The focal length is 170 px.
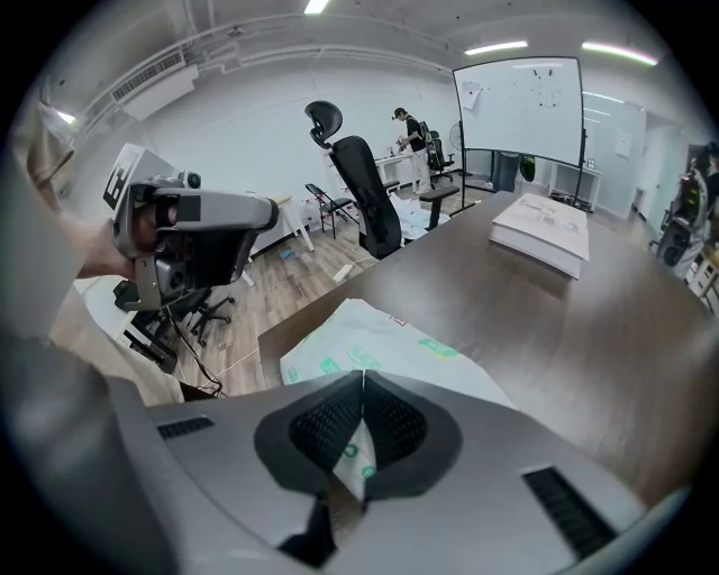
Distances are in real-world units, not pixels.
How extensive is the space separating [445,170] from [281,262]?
14.582 ft

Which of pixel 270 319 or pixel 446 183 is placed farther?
pixel 446 183

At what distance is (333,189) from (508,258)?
10.155ft

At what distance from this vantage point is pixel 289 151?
207.3cm

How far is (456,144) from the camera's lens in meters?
3.235

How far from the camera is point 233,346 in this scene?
4.110 feet

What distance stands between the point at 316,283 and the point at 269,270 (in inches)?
38.81

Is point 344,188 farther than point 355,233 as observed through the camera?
Yes

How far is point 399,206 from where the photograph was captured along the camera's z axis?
1151 millimetres

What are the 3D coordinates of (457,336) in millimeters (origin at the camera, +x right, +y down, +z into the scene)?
(98, 51, 165)

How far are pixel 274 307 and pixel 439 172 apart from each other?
4.550 m

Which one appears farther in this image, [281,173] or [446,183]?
[446,183]

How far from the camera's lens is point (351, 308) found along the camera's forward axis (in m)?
0.184

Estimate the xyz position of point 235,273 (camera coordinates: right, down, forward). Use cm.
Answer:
(-13.8, -1.6, 15.4)

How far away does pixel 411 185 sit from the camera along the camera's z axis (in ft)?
11.664

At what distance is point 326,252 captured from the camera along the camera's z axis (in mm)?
2076

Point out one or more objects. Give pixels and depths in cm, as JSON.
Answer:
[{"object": "pack", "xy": [387, 336], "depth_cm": 14.5}]

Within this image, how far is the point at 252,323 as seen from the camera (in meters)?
1.410
